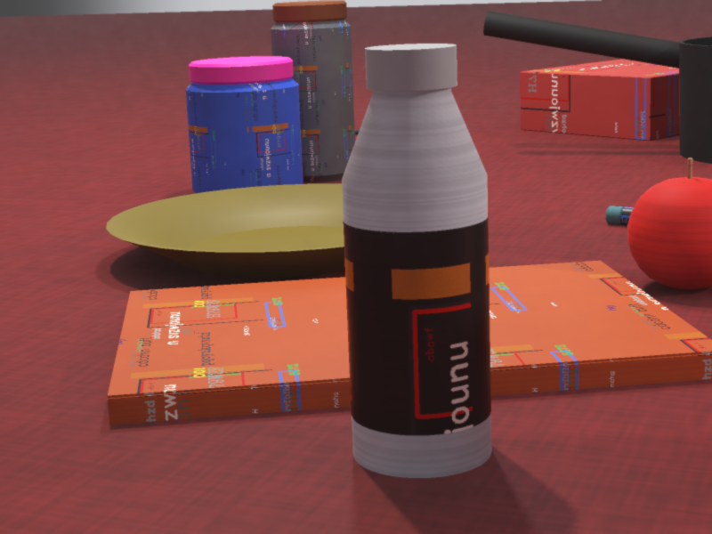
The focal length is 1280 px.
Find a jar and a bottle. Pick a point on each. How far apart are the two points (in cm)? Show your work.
Jar: at (243, 123), depth ≈ 93.6 cm
Bottle: at (416, 272), depth ≈ 41.2 cm
Gap across the image ≈ 14.7 cm
Depth gap = 93.6 - 41.2 = 52.4 cm
Distance = sqrt(gap across the image^2 + depth gap^2) = sqrt(14.7^2 + 52.4^2) = 54.4 cm
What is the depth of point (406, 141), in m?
0.408
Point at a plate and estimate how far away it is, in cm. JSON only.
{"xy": [244, 230], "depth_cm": 82.9}
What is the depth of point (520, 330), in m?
0.554
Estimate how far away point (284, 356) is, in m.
0.530
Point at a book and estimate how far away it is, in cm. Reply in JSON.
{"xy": [308, 348], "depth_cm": 54.0}
